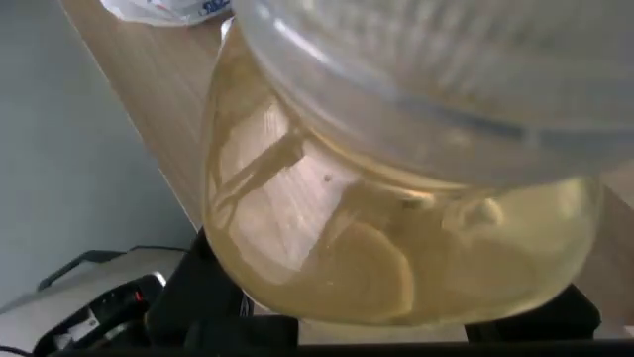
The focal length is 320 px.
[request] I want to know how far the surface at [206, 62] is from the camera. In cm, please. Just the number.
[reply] 42.1
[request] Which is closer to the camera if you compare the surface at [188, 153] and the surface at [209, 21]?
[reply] surface at [188, 153]
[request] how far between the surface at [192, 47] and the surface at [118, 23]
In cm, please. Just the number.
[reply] 12.0
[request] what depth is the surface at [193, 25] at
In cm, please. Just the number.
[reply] 45.6
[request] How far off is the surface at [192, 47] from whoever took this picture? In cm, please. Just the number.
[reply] 43.5
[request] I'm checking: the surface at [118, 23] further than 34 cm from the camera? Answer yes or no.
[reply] yes
